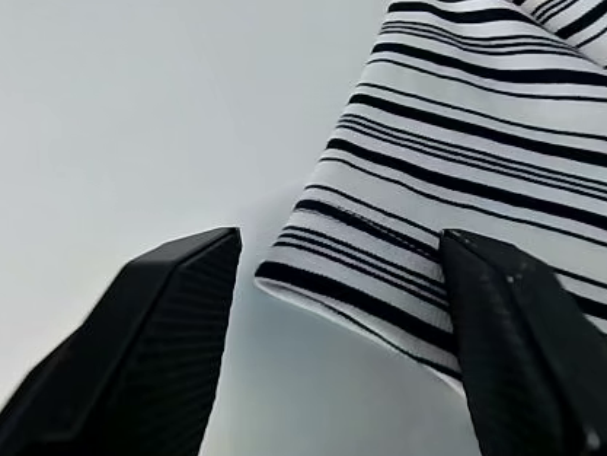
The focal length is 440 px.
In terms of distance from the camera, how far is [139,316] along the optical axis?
0.210 feet

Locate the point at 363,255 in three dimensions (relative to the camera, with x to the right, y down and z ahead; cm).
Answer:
(1.3, 0.6, 9.8)

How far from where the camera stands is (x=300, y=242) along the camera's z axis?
0.10 metres

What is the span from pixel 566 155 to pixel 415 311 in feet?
0.19

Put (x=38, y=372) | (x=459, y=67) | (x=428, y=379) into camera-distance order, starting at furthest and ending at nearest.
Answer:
1. (x=459, y=67)
2. (x=428, y=379)
3. (x=38, y=372)

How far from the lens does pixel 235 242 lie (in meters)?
0.09

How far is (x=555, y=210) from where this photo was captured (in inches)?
3.88

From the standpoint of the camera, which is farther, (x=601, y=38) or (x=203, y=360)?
(x=601, y=38)

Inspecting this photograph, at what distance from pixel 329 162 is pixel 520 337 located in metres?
0.07

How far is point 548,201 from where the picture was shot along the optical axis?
100 millimetres

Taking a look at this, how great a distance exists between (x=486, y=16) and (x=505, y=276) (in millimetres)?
97

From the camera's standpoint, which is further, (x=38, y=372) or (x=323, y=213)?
(x=323, y=213)

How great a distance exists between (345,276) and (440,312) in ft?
0.07

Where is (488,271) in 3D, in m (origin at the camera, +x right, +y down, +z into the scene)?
(0.030, 0.007, 0.069)

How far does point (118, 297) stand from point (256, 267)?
0.04 metres

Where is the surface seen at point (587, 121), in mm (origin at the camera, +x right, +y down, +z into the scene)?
(72, -27, 105)

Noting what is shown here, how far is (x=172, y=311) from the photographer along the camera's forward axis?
69mm

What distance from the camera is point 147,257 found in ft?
0.25

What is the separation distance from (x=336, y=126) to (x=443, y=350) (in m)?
0.06

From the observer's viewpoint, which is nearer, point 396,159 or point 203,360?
point 203,360

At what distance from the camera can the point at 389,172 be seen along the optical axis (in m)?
0.11

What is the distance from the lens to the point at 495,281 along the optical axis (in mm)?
66

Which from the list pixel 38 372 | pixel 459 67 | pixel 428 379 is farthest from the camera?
pixel 459 67
